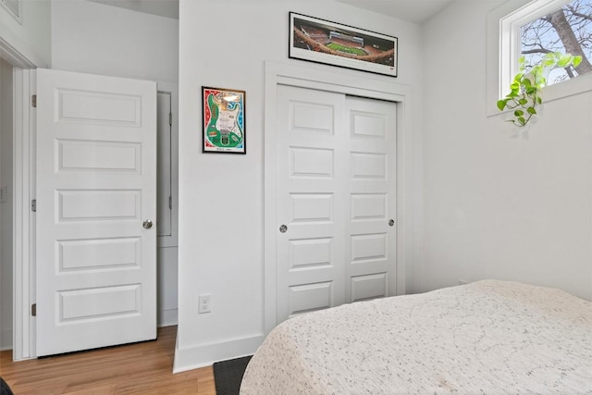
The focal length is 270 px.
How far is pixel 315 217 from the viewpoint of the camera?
2.20 m

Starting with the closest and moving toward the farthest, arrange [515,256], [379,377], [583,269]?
[379,377] < [583,269] < [515,256]

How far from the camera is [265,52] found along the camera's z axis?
2010mm

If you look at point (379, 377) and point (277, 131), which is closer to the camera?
point (379, 377)

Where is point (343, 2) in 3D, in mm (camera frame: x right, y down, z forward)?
(389, -1594, 2225)

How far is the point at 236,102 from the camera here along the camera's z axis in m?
1.94

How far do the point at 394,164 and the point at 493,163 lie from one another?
0.77 meters

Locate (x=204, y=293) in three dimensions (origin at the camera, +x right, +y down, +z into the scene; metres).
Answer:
(-0.63, 0.66, 1.87)

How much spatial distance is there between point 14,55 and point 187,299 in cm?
189

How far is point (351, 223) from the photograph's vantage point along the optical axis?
93.5 inches

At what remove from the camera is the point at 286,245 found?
211 centimetres

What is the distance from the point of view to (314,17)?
2146mm

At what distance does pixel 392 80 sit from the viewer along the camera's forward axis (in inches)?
94.8

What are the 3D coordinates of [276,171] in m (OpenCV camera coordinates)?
(-0.15, -0.19, 2.04)

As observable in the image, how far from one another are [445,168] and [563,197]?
0.83 metres

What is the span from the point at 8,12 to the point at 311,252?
245cm

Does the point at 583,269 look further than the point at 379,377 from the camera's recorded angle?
Yes

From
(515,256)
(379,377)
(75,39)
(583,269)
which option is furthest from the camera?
(75,39)

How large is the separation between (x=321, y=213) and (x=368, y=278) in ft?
2.57

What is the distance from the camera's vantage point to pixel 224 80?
75.4 inches

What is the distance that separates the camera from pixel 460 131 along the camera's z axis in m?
2.17

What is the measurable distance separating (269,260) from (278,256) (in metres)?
0.08
